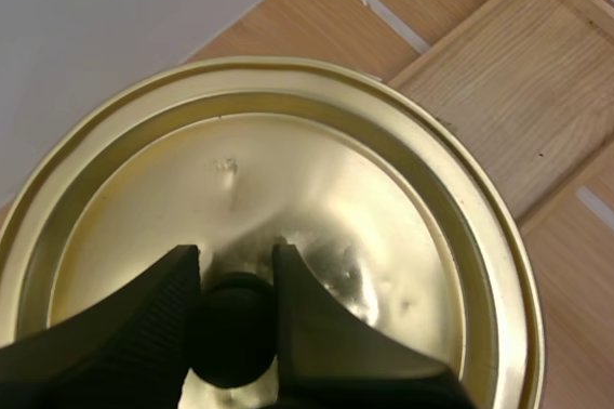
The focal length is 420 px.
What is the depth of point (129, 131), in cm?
14.3
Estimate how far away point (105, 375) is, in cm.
6.8
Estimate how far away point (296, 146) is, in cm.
14.5
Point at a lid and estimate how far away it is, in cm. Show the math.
Pixel: (236, 157)
Edge pixels: (22, 191), (525, 253)
Apparent size = sqrt((525 - 22)**2 + (253 - 191)**2) = 507 px
Real size ~ 16.2 cm
Distance from the camera = focal length * real size / apparent size = 420 * 16.2 / 507 = 13.4 cm
